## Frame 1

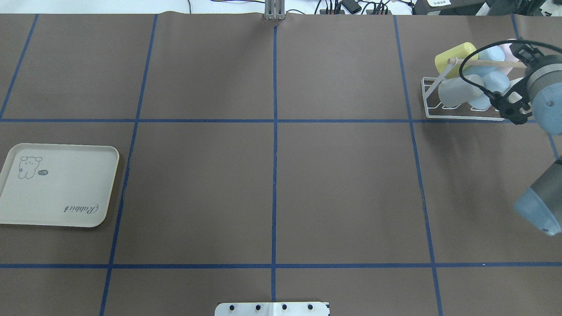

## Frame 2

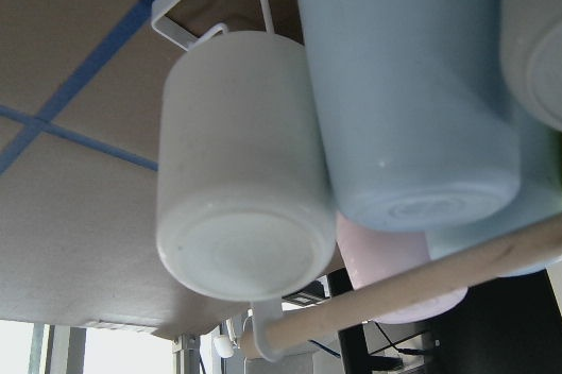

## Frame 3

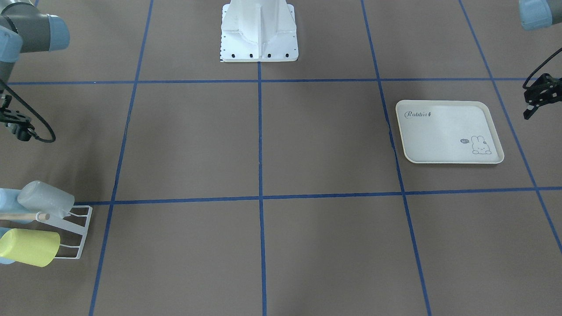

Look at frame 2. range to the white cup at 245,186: 14.1 centimeters
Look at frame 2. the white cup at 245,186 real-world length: 9.5 centimeters
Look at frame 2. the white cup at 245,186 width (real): 5.3 centimeters
